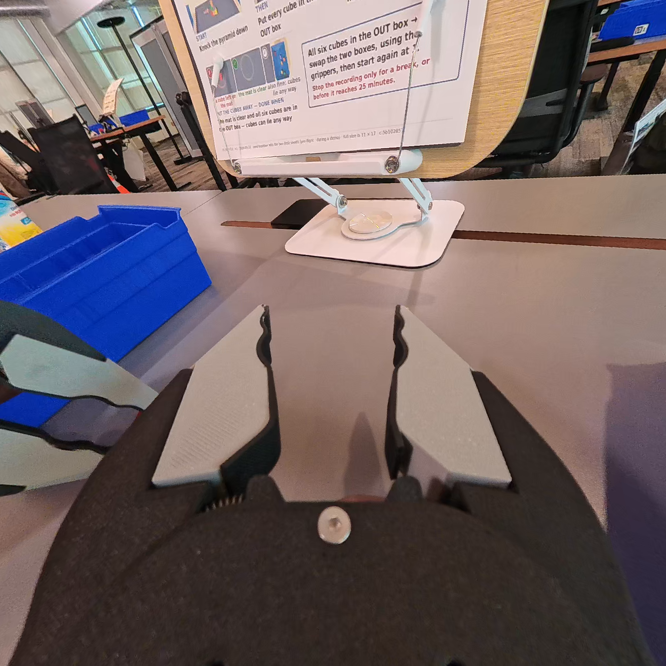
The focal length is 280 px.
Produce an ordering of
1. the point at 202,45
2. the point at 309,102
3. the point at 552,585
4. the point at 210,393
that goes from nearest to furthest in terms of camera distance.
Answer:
1. the point at 552,585
2. the point at 210,393
3. the point at 309,102
4. the point at 202,45

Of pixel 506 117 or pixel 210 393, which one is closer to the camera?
pixel 210 393

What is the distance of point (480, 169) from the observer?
2.19m

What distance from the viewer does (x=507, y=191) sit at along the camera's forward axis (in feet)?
1.30

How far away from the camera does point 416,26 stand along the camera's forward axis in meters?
0.18

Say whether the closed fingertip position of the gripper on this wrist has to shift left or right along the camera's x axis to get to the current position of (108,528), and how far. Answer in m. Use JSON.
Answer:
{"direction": "left", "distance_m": 0.042}

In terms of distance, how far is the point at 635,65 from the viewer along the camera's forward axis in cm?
334.3

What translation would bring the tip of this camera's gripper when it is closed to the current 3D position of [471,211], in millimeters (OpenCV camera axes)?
(188, -150, 225)

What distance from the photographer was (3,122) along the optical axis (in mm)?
4761

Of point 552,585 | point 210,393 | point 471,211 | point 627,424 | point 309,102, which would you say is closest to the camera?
point 552,585

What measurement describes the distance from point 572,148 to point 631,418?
10.120 feet

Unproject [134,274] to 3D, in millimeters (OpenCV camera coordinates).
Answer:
(-215, -63, 303)

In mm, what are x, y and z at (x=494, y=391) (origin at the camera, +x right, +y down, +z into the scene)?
(48, 18, 83)

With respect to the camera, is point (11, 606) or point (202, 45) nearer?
point (11, 606)

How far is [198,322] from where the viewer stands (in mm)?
337

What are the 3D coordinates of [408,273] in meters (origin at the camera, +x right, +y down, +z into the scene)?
(0.085, -0.067, 0.315)

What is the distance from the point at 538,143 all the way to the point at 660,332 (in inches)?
67.92

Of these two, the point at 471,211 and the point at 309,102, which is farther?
the point at 471,211

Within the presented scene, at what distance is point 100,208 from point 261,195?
0.30 m

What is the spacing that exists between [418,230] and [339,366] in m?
0.23

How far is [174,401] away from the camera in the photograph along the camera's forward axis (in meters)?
0.08

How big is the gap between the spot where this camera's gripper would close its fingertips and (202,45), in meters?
0.32

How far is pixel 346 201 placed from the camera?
0.44 meters

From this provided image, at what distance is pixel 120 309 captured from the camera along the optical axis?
0.990 feet

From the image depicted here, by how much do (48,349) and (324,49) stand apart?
27.9 centimetres

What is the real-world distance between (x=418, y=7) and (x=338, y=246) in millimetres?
230

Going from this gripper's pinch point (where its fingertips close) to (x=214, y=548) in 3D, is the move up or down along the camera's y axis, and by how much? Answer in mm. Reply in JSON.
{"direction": "down", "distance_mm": 51}
